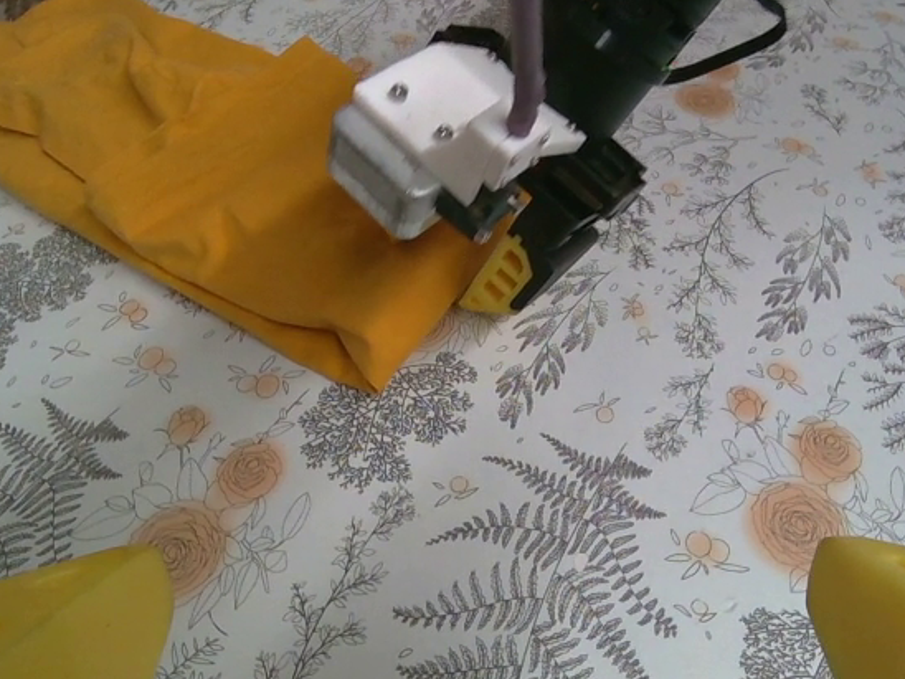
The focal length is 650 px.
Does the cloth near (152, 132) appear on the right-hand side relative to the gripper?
No.

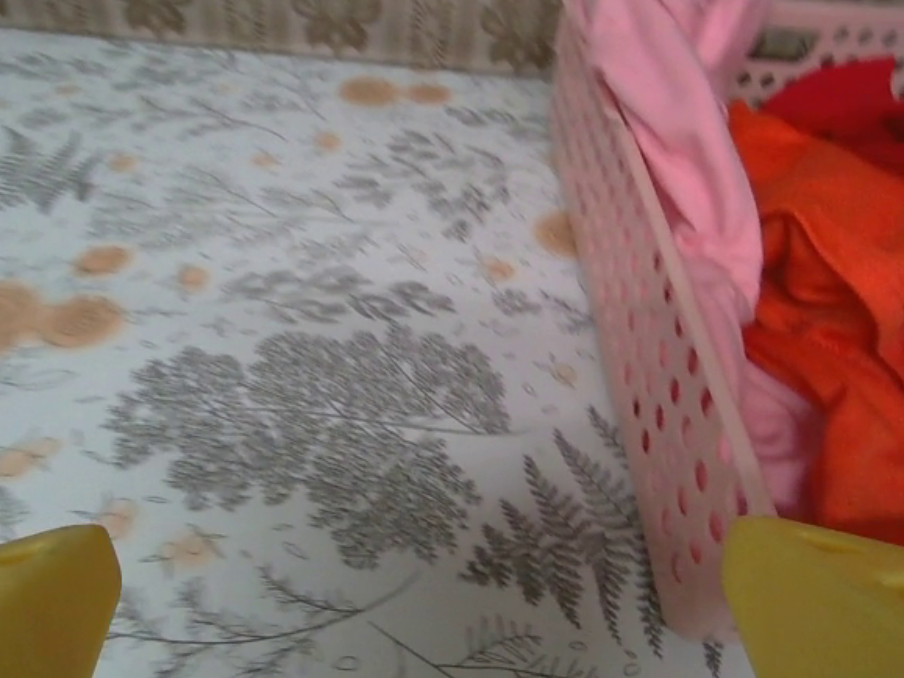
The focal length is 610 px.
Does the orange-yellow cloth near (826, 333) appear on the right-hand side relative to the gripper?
Yes.

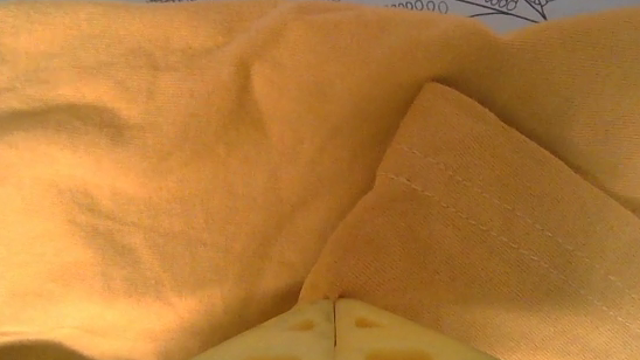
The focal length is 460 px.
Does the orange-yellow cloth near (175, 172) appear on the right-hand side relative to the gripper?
No.

